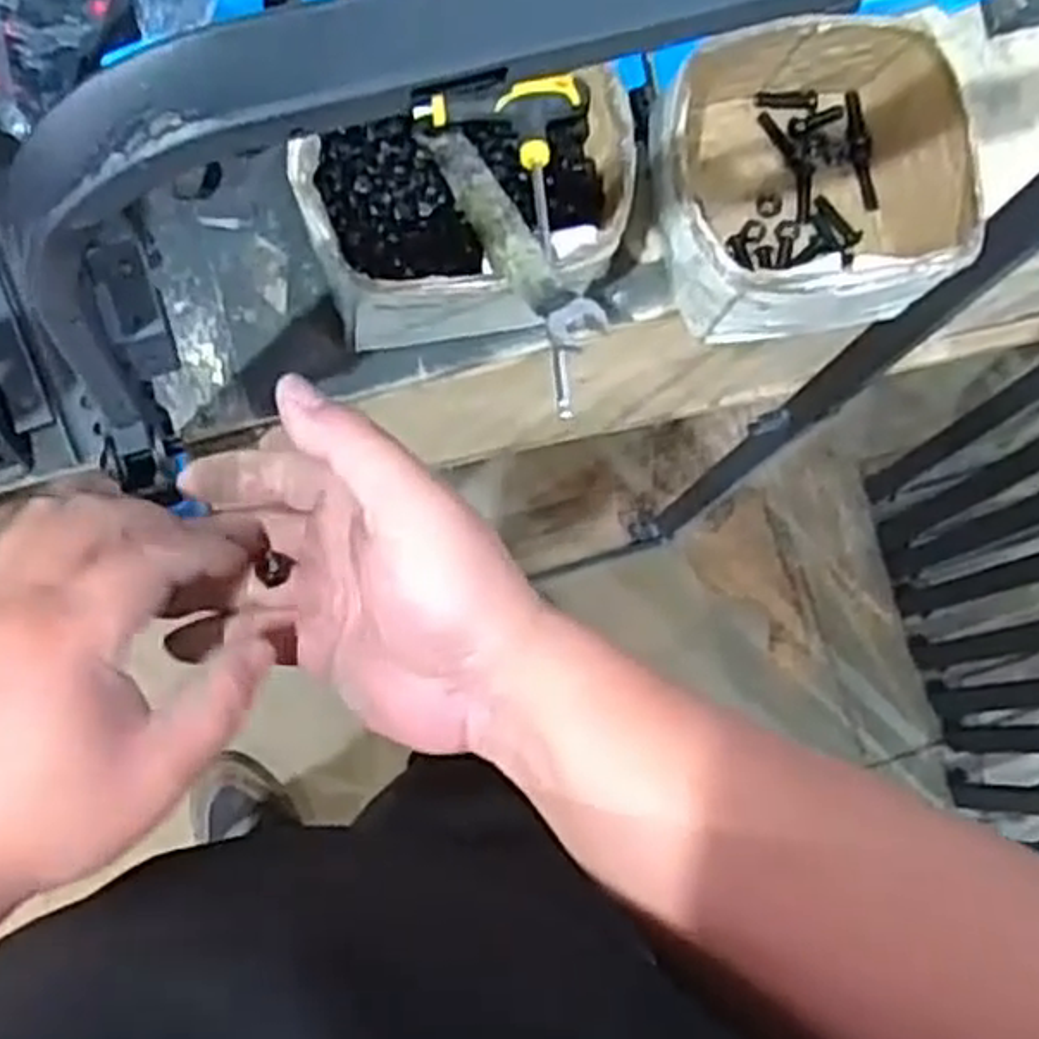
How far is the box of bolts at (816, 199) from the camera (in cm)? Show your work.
Edges: (656, 180), (979, 180)
Physical size ≈ 17.1 cm
Size in the image = 979 - 656 = 323 px
Focal length ≈ 1110 px
Depth = focal length × physical size / size in the image = 1110 × 17.1 / 323 = 58.8 cm
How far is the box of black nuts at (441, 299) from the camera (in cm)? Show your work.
Edges: (312, 252), (636, 173)
Physical size ≈ 16.9 cm
Size in the image = √((636 - 312)² + (252 - 173)²) = 333 px
Depth = focal length × physical size / size in the image = 1110 × 16.9 / 333 = 56.3 cm
